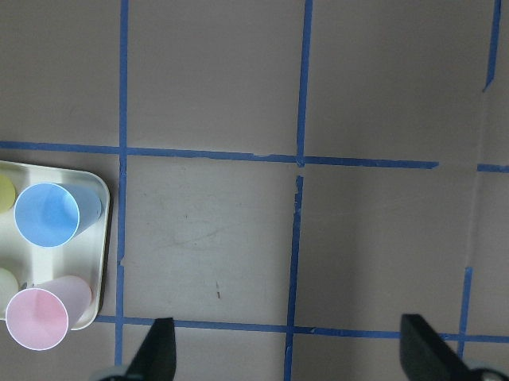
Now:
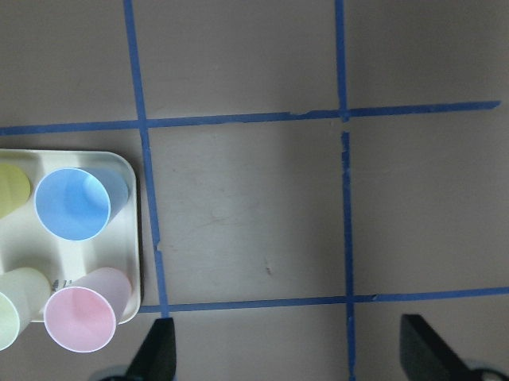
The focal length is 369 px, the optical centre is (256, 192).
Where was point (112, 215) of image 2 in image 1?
[81, 228]
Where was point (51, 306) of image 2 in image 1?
[14, 304]
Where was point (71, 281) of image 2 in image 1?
[37, 284]
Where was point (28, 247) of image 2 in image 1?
[4, 249]
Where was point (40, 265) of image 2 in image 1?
[12, 267]
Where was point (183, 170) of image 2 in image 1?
[153, 195]
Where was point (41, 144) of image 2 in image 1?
[31, 159]
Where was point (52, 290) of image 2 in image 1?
[19, 290]
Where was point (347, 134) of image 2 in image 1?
[302, 178]
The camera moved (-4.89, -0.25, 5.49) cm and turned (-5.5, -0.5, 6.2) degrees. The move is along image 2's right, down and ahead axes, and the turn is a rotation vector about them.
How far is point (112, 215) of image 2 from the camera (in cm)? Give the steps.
In image 1: (81, 228)
Lens distortion: small
Corrected for the turn = (81, 228) rotated by (5.5, 0.5, -6.2) degrees = (89, 211)
Shift in x = 89 - 112 = -23 px
Pixels from centre = 89 - 256 = -167 px
Depth = (focal length * move right - pixels from centre * move ahead) / shift = (369 * (-4.89) - (-167) * 5.49) / (-23) = (-1804.41 - (-916.83)) / (-23) = -887.58 / (-23) = 38.6 cm
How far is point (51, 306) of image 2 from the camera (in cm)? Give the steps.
In image 1: (14, 304)
Lens distortion: small
Corrected for the turn = (14, 304) rotated by (5.5, 0.5, -6.2) degrees = (36, 290)
Shift in y = 290 - 306 = -16 px
Pixels from centre = 290 - 192 = 98 px
Depth = (focal length * move down - pixels from centre * move ahead) / shift = (369 * (-0.25) - 98 * 5.49) / (-16) = (-92.25 - 538.02) / (-16) = -630.27 / (-16) = 39.4 cm
